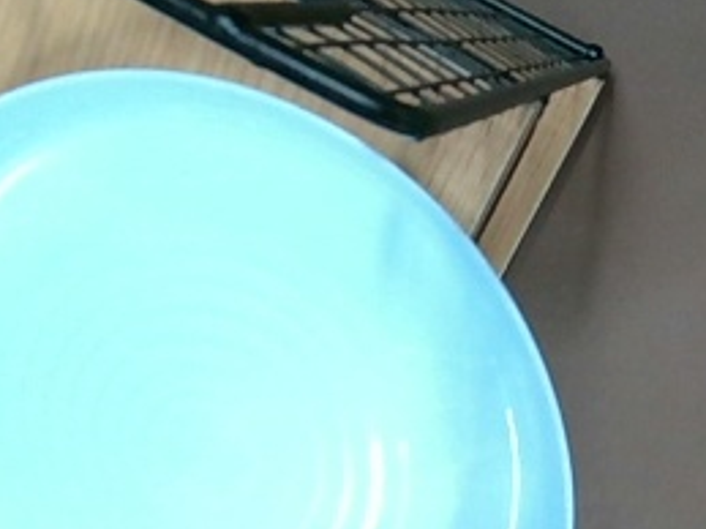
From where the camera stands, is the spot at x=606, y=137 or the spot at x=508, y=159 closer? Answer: spot at x=508, y=159
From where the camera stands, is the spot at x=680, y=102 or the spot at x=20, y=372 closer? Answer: spot at x=20, y=372
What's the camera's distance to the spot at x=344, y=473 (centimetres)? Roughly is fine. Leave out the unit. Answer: 25
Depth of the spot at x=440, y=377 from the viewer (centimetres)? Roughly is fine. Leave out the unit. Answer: 23
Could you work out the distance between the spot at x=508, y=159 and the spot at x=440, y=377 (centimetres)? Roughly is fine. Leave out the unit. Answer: 5
